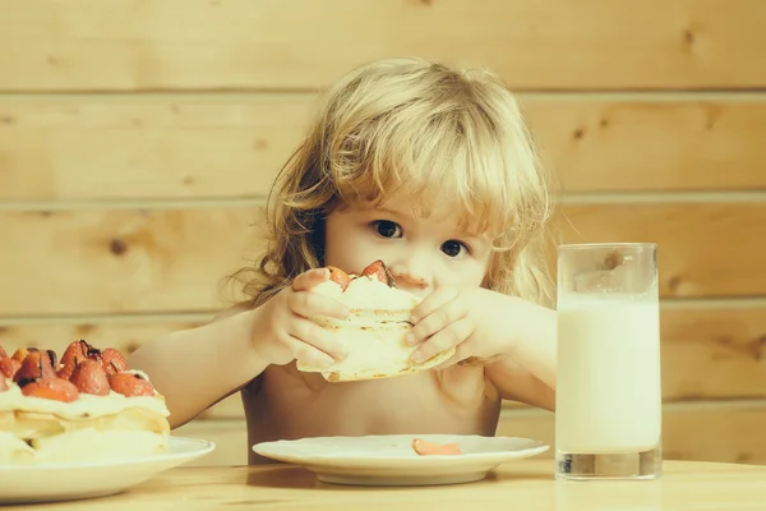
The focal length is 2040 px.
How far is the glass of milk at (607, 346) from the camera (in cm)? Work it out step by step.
Endpoints: (608, 243), (607, 478)
True span: about 12.3 cm
Apparent span = sqrt((608 - 607)^2 + (478 - 243)^2) = 235 px
Depth = focal length * true span / apparent span = 2040 * 12.3 / 235 = 106.8 cm
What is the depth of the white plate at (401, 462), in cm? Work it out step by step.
Endpoints: (252, 447), (550, 447)
True span: about 15.5 cm
Apparent span = 550 - 252 = 298 px
Depth = focal length * true span / apparent span = 2040 * 15.5 / 298 = 106.1 cm
